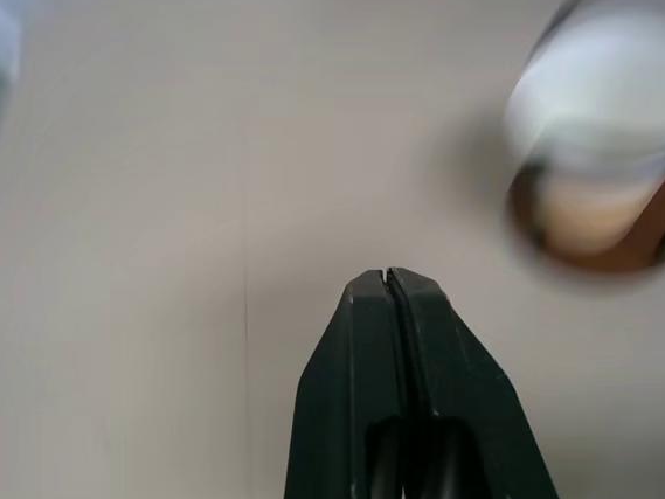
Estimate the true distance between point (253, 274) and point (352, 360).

Approximately 30.3 cm.

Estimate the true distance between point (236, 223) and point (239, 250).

Approximately 2.5 cm.

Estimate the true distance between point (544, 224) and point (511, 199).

Approximately 2.9 cm.

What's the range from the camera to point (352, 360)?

Approximately 6.4 cm.

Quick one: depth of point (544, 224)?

Approximately 28.1 cm.

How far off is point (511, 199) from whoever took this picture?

Approximately 29.9 cm.

